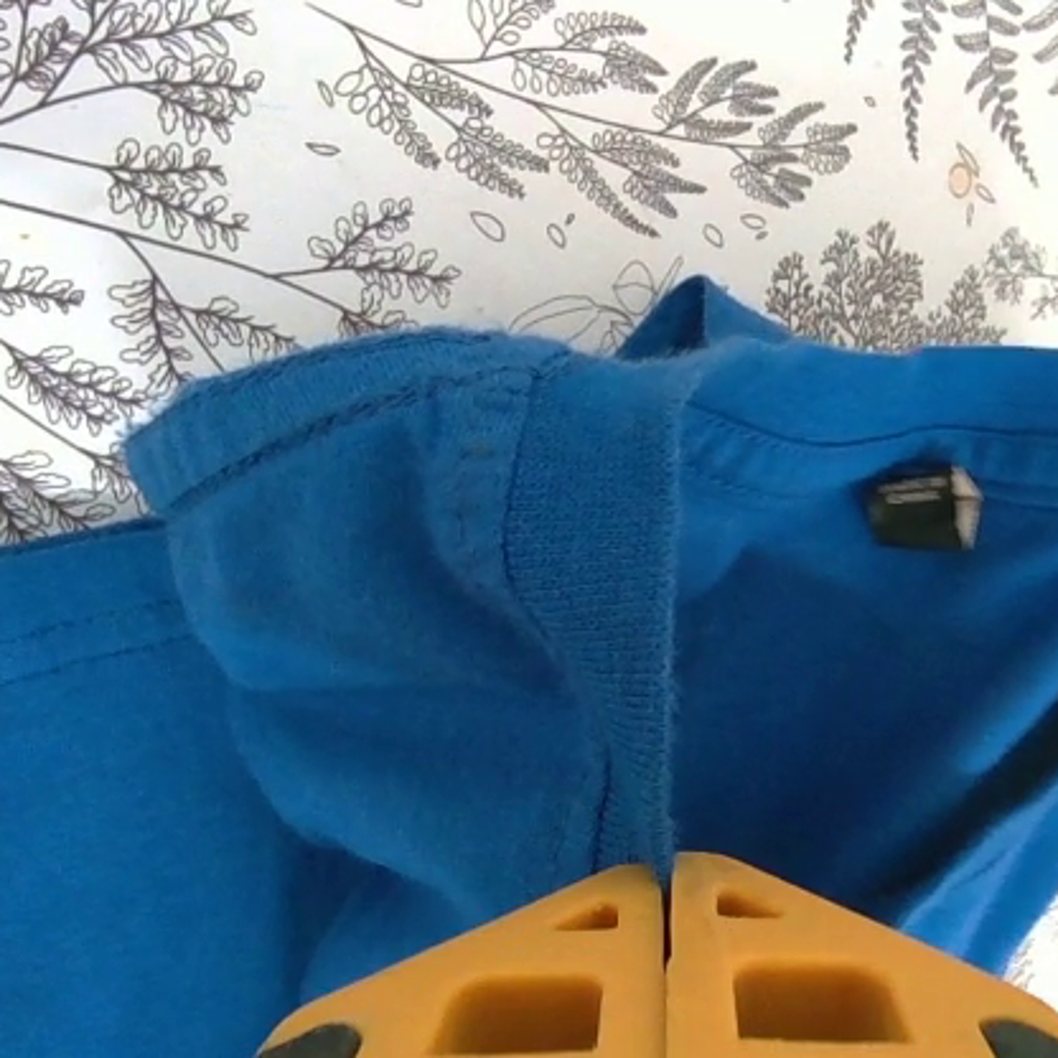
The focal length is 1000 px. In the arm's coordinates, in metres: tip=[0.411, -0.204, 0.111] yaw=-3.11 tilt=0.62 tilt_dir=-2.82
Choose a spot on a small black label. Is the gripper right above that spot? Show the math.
Small black label: pixel (924, 504)
Where the gripper would land: (507, 767)
Offset right in the image ≈ 0.085 m
Offset up in the image ≈ 0.017 m
Image right, in the arm's axes = (cos(yaw), sin(yaw)) = (cos(-3.11), sin(-3.11)) = (-1.000, -0.032)
Image up, in the arm's axes = (-sin(yaw), cos(yaw)) = (0.032, -1.000)
Move = offset right × image right + offset up × image up = 0.085 × (-1.000, -0.032) + 0.017 × (0.032, -1.000) = (-0.084, -0.020) m
New position = tip + move = (0.411, -0.204) + (-0.084, -0.020) = (0.327, -0.224) m
Length of the move = √((-0.084)² + (-0.020)²) = 0.086 m
Lined up (within 0.02 m)? 0.086 ≥ 0.02, so no
